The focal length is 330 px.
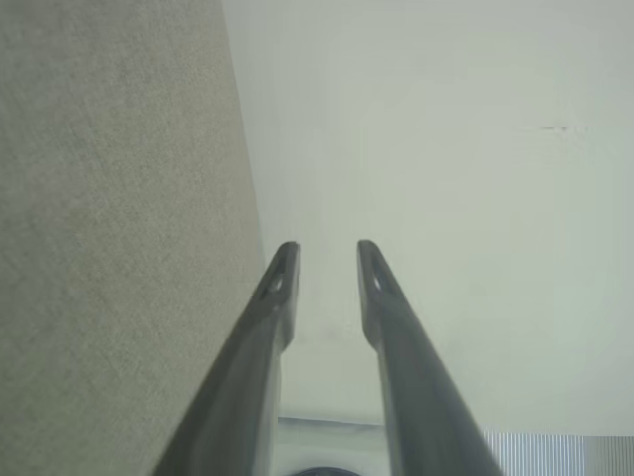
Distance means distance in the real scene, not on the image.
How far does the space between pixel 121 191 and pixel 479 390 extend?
102.3 cm

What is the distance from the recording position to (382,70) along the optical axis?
52.4 cm

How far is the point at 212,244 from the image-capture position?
289 millimetres

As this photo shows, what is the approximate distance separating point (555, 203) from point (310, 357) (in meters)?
0.801

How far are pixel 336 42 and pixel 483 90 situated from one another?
0.262 metres

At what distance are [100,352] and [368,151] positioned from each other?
53.6 cm

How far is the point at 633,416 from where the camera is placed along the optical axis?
0.866 metres

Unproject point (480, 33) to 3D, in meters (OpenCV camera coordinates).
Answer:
(0.256, -0.322, 0.473)

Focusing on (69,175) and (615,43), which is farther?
(615,43)

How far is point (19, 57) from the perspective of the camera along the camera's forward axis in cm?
12.2

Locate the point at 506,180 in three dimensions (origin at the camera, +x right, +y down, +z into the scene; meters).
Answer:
(0.378, -0.114, 0.614)

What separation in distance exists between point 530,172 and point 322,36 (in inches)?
18.27

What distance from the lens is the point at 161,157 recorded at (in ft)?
0.692

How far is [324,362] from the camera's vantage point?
1.049 m

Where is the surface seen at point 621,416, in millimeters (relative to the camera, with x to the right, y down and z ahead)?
(904, 535, 873)

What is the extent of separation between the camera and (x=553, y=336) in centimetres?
79.1

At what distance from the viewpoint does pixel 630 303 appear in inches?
27.22

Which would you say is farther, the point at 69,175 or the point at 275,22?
the point at 275,22

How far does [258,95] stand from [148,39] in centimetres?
40.5

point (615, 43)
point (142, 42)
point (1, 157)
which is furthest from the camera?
point (615, 43)

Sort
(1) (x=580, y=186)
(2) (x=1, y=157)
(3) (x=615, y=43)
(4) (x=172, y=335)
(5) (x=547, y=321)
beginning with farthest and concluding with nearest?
(5) (x=547, y=321), (1) (x=580, y=186), (3) (x=615, y=43), (4) (x=172, y=335), (2) (x=1, y=157)

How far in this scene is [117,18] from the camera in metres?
0.166

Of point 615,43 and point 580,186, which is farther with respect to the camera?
point 580,186
